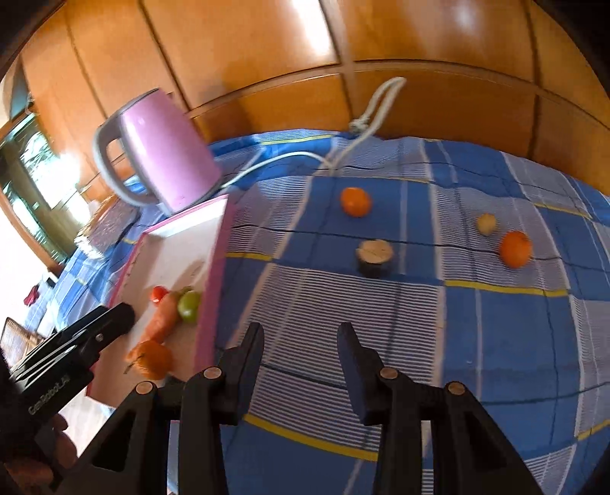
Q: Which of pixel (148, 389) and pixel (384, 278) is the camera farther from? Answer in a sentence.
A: Depth comparison of pixel (148, 389) and pixel (384, 278): the farther is pixel (384, 278).
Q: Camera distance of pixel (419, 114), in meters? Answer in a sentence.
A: Along the camera's viewing axis, pixel (419, 114) is 0.323 metres out.
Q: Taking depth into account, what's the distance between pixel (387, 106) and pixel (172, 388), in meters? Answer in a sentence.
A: Measured in 3D, the distance from pixel (387, 106) to pixel (172, 388) is 0.305 metres.
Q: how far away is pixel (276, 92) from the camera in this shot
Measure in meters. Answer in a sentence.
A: Measured from the camera, pixel (276, 92) is 0.373 metres away.
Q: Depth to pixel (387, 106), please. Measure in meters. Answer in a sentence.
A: From the look of it, pixel (387, 106) is 0.208 metres from the camera.
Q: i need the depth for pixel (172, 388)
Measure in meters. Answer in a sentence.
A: The camera is separated from pixel (172, 388) by 0.067 metres.
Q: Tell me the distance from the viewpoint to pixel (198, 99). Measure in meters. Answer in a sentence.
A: Pixel (198, 99) lies at roughly 0.413 metres from the camera.
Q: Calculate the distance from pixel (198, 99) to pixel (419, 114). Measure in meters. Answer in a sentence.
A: Pixel (419, 114) lies at a distance from pixel (198, 99) of about 0.484 metres.
